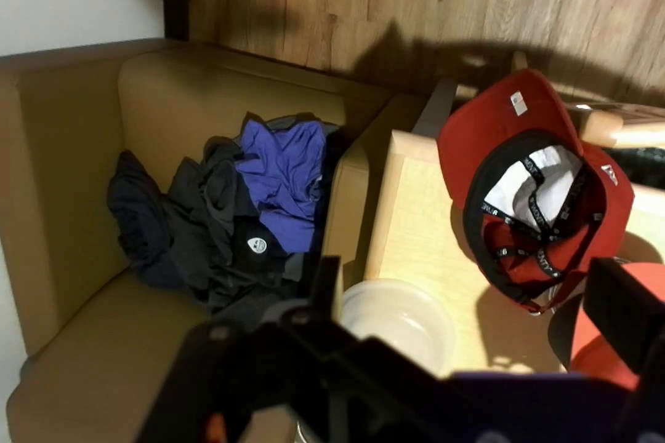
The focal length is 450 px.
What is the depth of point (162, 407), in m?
0.09
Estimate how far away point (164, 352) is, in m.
0.99
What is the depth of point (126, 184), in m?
1.01
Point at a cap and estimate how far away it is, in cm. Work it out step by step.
Location: (539, 189)
Edge pixels: (467, 241), (584, 143)
Size in pixels = √((584 - 467)² + (241 - 143)²) = 153 px
Physical size ≈ 18.3 cm
Depth = focal length · physical size / size in pixels = 450 · 18.3 / 153 = 53.8 cm
